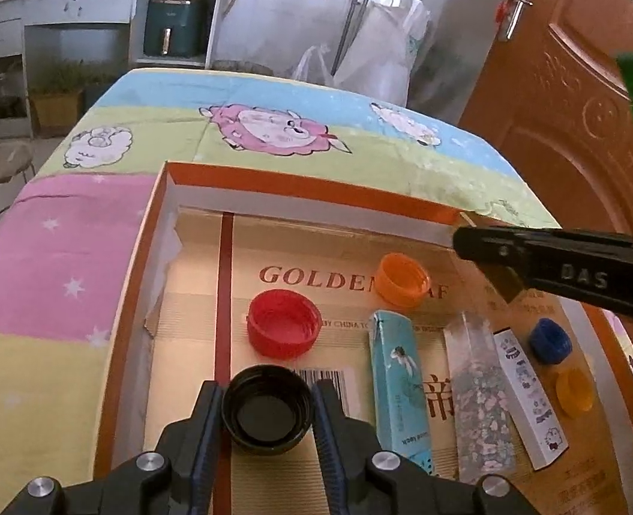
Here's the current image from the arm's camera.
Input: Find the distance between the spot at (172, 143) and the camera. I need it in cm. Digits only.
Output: 25.7
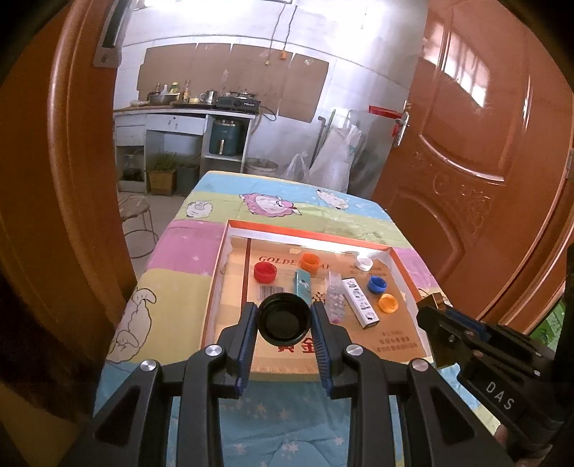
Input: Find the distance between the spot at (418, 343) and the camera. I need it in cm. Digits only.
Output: 25.6
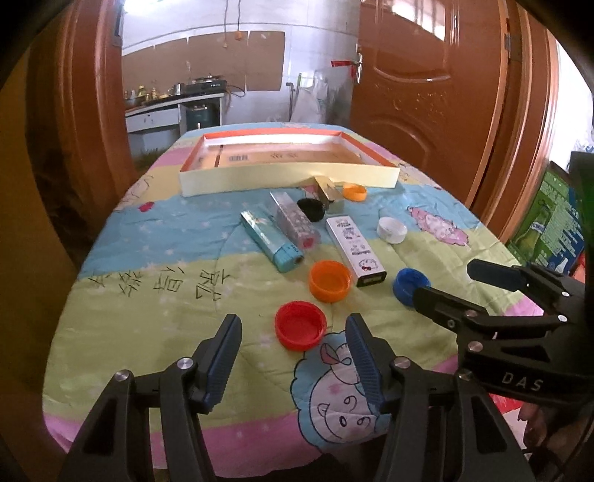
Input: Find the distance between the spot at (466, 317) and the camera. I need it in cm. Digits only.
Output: 8.6
